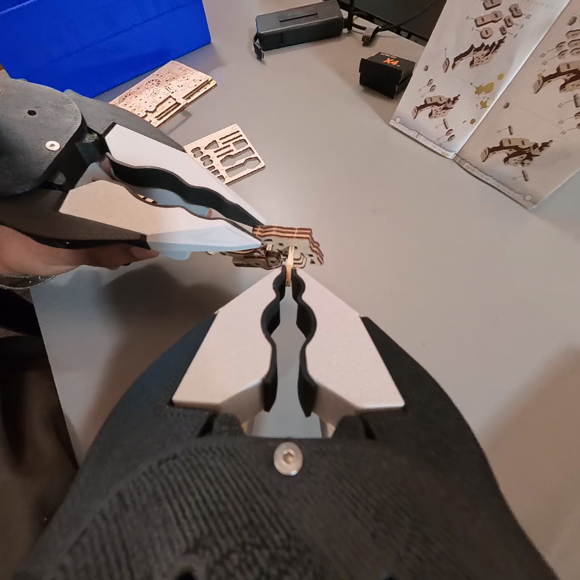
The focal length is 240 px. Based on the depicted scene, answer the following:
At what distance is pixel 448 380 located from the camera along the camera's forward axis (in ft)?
0.59

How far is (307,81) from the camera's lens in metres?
0.34

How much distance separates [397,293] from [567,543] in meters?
0.17

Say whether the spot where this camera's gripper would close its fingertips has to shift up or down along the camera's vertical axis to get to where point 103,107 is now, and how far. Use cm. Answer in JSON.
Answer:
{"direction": "up", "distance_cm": 9.3}

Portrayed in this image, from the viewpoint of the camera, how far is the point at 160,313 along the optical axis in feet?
0.75

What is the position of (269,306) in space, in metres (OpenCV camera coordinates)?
(-0.008, 0.007, 0.100)

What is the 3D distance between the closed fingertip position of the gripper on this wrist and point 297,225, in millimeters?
111

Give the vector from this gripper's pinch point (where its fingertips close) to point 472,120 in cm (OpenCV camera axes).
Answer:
(17.5, -14.8, 8.1)

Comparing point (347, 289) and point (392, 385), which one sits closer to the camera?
point (392, 385)

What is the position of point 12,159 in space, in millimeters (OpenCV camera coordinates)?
(-133, -63, 117)

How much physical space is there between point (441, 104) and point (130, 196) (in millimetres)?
299

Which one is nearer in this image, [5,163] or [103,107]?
[5,163]

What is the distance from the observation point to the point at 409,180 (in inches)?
10.07

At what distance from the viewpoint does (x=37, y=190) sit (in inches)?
4.72

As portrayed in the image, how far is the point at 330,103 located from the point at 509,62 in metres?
0.18

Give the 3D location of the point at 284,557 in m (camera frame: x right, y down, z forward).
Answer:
(-0.001, 0.042, 0.038)

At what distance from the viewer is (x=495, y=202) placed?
234mm

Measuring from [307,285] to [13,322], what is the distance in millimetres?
470

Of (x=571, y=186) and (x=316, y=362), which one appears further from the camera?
(x=571, y=186)

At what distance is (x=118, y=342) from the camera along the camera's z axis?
0.724 ft

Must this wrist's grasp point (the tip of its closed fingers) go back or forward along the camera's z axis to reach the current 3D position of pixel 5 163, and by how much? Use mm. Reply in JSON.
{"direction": "back", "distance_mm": 37}

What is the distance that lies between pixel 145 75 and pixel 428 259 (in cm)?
50.8

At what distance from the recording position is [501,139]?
8.73 inches

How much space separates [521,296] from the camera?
0.652 feet

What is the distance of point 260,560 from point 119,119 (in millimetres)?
202

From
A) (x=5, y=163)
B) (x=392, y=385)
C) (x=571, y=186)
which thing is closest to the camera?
(x=392, y=385)

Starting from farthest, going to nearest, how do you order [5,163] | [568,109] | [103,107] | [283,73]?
[283,73], [568,109], [103,107], [5,163]
